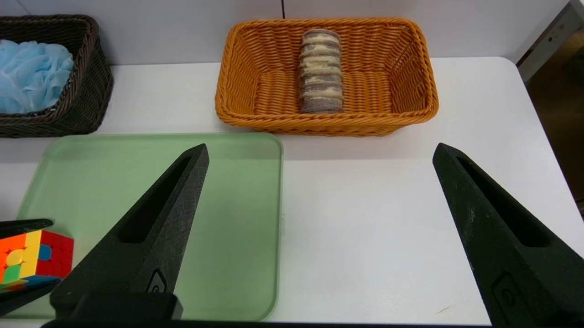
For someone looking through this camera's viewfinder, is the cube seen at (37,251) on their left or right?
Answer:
Left.
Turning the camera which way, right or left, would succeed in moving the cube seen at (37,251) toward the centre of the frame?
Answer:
Left.
